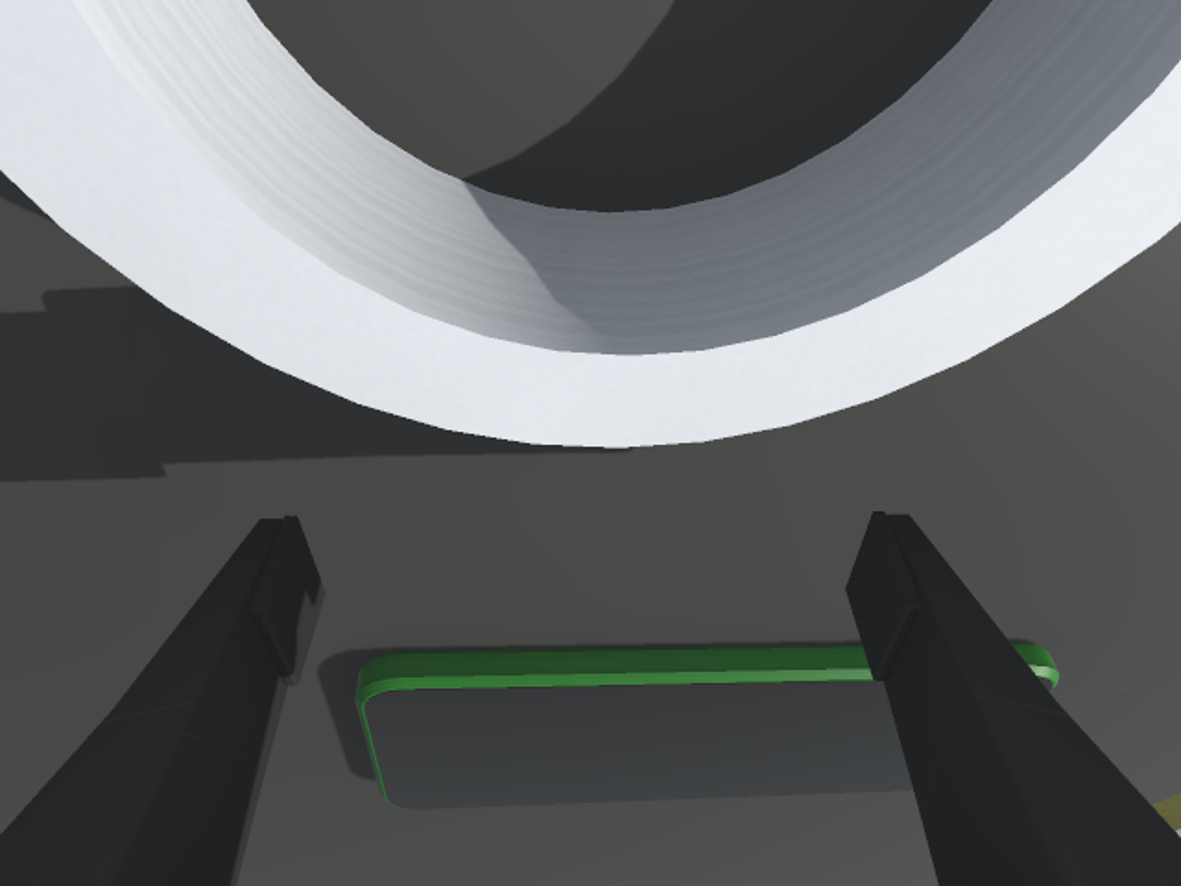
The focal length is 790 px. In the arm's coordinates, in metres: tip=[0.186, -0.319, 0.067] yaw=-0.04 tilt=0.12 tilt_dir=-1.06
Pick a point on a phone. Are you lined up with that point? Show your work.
Phone: pixel (632, 724)
Spot straight below the gripper: (576, 429)
Error right in the image ≈ 0.011 m
Error up in the image ≈ -0.087 m
Image right, in the arm's axes = (cos(yaw), sin(yaw)) = (cos(-0.04), sin(-0.04)) = (0.999, -0.040)
Image up, in the arm's axes = (-sin(yaw), cos(yaw)) = (0.040, 0.999)
Move = error right × image right + error up × image up = 0.011 × (0.999, -0.040) + (-0.087) × (0.040, 0.999) = (0.008, -0.087) m
Goal = tip + move = (0.186, -0.319) + (0.008, -0.087) = (0.194, -0.406) m
Length of the move = √(0.008² + (-0.087)²) = 0.087 m
Lined up (within 0.02 m)? 0.087 ≥ 0.02, so no
